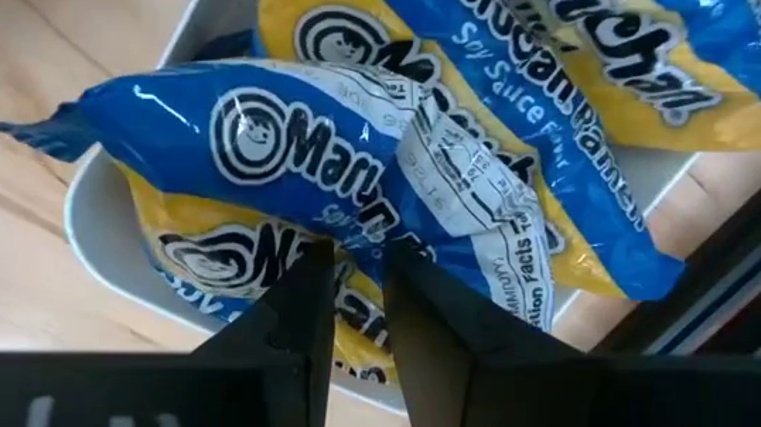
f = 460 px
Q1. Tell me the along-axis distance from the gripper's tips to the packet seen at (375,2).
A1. 0.8 cm.

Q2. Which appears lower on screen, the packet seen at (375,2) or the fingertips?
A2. The fingertips.

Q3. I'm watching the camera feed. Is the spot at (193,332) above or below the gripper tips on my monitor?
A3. Below.

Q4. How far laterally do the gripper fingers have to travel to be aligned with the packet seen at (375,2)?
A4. 0.2 cm to the right.

